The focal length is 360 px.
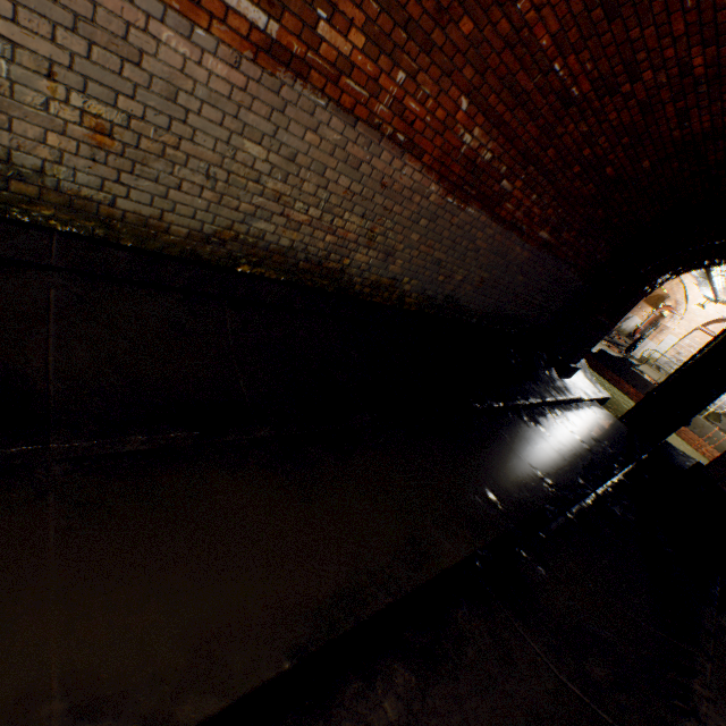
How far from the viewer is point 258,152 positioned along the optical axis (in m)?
2.91

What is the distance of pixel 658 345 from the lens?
1928cm

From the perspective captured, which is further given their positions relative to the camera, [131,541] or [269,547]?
[269,547]

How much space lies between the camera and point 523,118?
3.88 m

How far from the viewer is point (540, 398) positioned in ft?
23.5

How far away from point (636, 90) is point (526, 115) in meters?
1.21

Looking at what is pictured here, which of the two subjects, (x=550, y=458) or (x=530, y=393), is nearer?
(x=550, y=458)

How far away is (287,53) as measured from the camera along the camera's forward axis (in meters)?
2.56

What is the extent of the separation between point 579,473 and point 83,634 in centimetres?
609

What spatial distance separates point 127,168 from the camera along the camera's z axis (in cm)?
256

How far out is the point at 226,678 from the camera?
1725mm

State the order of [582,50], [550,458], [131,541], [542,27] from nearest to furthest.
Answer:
[131,541] < [542,27] < [582,50] < [550,458]

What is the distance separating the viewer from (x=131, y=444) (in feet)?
7.63

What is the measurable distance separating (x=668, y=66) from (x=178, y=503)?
19.1 ft

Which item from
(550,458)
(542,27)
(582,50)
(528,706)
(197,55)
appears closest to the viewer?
(528,706)

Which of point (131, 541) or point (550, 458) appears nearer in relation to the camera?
point (131, 541)

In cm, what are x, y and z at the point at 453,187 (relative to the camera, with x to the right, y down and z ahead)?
(104, -202, 418)

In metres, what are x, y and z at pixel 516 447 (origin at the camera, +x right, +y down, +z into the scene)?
(2.21, 1.22, 5.23)

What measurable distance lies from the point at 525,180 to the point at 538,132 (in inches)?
24.5

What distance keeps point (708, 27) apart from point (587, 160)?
1.62 m

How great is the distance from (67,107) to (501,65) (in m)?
3.45

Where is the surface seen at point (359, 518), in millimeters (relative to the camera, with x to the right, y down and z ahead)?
(-31, 1222, 2844)

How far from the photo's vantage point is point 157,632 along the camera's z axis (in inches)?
68.2
